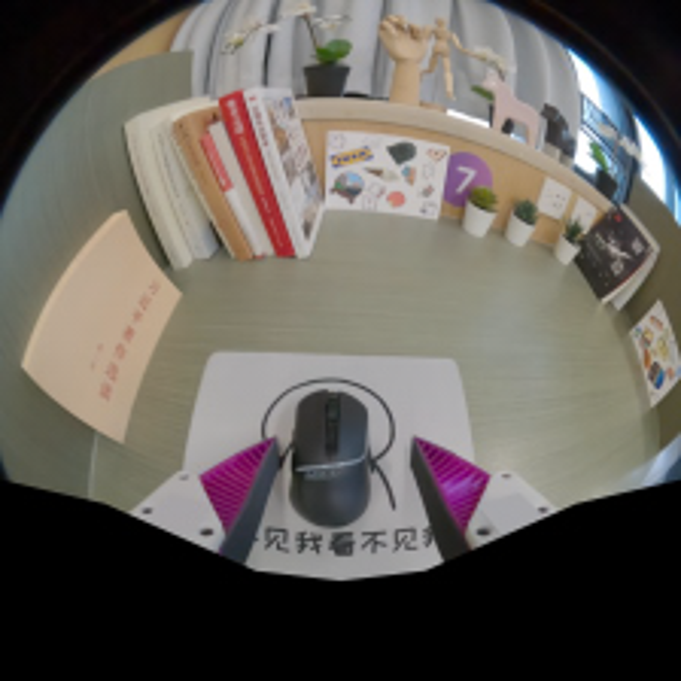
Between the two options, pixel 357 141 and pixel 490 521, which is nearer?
pixel 490 521

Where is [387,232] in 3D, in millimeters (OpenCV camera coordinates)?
(73, -169, 392)

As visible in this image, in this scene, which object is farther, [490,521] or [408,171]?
[408,171]

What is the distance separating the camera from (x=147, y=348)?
245mm

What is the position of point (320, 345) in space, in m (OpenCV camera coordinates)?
(-0.020, 0.005, 0.266)

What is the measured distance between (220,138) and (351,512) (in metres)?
0.369

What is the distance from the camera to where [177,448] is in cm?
19.4

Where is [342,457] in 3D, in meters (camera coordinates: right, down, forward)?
(0.001, 0.078, 0.164)

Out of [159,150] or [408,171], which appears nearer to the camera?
[159,150]

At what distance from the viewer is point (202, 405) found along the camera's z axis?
22.0 cm

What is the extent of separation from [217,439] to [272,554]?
0.111 meters

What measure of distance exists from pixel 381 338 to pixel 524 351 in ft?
0.595

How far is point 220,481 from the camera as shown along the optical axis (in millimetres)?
98

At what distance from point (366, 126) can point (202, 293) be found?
35.7 centimetres

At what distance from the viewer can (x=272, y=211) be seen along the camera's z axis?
28.8 centimetres

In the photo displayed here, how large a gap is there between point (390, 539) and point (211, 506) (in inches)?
5.99

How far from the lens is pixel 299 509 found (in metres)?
0.156

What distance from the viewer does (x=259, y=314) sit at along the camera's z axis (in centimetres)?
28.7

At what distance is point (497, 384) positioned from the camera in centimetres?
24.2

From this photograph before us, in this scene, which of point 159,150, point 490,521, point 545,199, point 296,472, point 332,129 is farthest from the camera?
point 545,199

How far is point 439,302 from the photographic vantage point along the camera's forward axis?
1.002ft

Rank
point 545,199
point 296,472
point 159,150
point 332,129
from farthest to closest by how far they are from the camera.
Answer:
point 545,199 > point 332,129 > point 159,150 > point 296,472

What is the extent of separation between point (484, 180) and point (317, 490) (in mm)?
525
